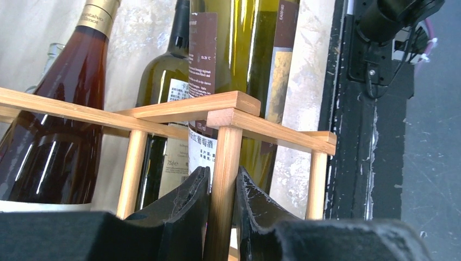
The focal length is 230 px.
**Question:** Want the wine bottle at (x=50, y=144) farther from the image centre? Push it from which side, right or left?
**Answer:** right

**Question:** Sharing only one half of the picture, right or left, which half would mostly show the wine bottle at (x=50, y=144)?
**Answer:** left

